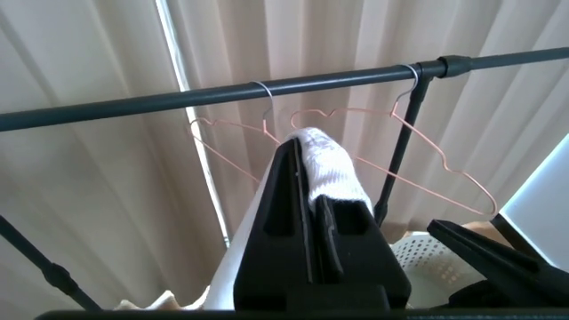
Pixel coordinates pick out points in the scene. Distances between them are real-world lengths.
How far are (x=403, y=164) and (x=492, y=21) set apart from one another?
513 mm

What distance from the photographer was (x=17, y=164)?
669 mm

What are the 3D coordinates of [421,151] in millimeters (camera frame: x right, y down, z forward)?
(500, -30, 1037)

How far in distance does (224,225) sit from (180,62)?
59.4 cm

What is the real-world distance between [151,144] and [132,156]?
55mm

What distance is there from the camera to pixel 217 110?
0.709m

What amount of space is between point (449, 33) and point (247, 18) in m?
0.504

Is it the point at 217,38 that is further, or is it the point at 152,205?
the point at 152,205

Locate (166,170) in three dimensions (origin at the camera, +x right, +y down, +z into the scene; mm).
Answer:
(-323, 29, 818)

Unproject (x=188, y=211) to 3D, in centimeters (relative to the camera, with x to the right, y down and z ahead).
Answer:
(-30.4, 16.6, 94.5)

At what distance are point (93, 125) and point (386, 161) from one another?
2.861 feet

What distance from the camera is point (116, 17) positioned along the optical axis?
1.773ft

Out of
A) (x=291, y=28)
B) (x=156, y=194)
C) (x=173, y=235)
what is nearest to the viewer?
(x=291, y=28)

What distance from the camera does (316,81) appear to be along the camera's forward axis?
0.397 meters

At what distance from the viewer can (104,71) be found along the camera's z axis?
601 mm

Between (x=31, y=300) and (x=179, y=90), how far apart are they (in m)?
1.074

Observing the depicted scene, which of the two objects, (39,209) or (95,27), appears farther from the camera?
(39,209)

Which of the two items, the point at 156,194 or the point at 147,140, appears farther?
the point at 156,194

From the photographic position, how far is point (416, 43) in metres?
0.731

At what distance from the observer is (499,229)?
1587mm

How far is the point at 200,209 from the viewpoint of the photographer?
93.5 cm

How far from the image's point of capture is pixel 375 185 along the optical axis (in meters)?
1.115

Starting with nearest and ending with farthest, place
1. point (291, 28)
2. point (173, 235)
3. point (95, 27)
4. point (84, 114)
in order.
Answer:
point (84, 114) < point (95, 27) < point (291, 28) < point (173, 235)
